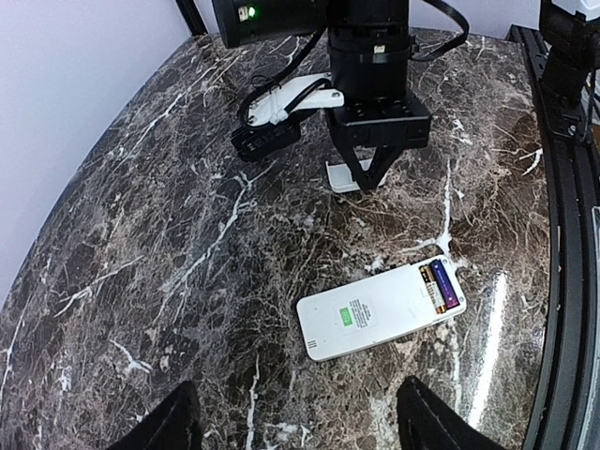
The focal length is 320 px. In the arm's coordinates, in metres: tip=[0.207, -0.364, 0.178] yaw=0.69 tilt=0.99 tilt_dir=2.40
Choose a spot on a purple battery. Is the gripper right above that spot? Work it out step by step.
Purple battery: at (451, 300)
Spot straight below the gripper: (343, 400)
Offset right in the picture ≈ 0.094 m
Offset up in the picture ≈ 0.069 m
Picture right, in the arm's axes = (cos(yaw), sin(yaw)) = (cos(0.69), sin(0.69)) = (0.771, 0.637)
Picture up, in the arm's axes = (-sin(yaw), cos(yaw)) = (-0.637, 0.771)
Move = offset right × picture right + offset up × picture up = 0.094 × (0.771, 0.637) + 0.069 × (-0.637, 0.771) = (0.029, 0.113) m
Goal = tip + move = (0.207, -0.364) + (0.029, 0.113) = (0.236, -0.251) m
Length of the move = √(0.029² + 0.113²) = 0.117 m
Lined up (within 0.02 m)? 0.117 ≥ 0.02, so no
